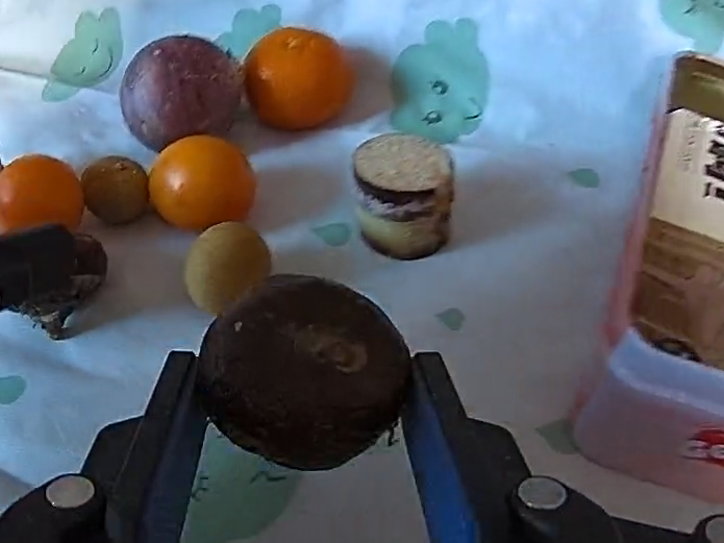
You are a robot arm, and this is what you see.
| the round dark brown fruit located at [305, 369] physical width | 3.6 cm |
